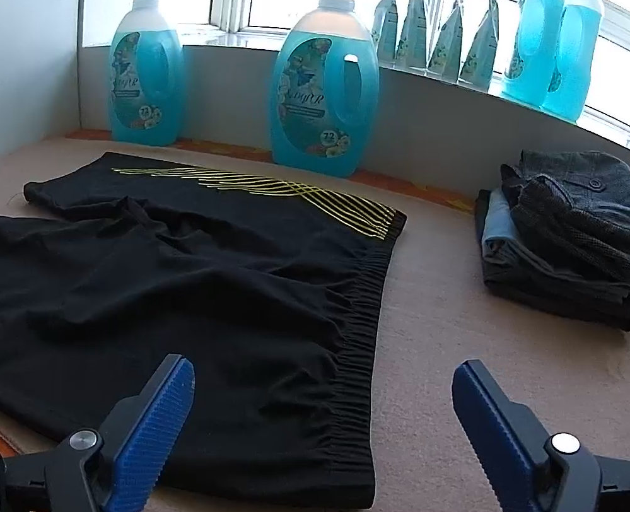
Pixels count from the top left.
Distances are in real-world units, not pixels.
[INFO] spatial distance pixel (160, 108) to pixel (326, 388): 59 centimetres
[INFO] depth reading for the shorts at (166, 303): 28 centimetres
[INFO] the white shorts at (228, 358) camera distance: no white shorts in this image
[INFO] depth of pixel (564, 62): 53 centimetres
